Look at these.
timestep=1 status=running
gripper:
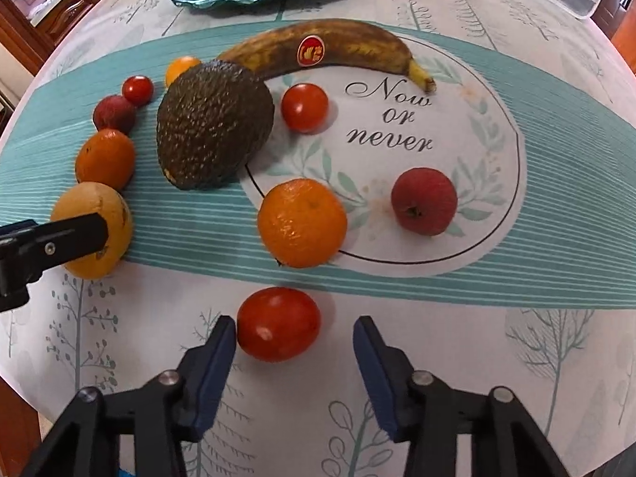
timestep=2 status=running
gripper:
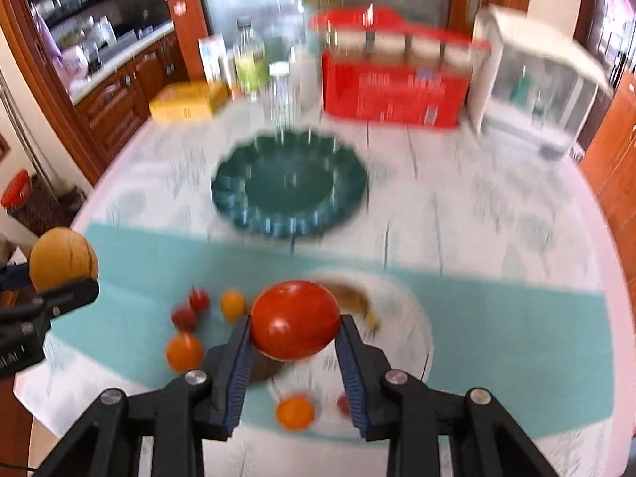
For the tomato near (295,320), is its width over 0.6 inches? Yes
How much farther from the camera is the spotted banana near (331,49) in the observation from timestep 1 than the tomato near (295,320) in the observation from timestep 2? 2.1 inches
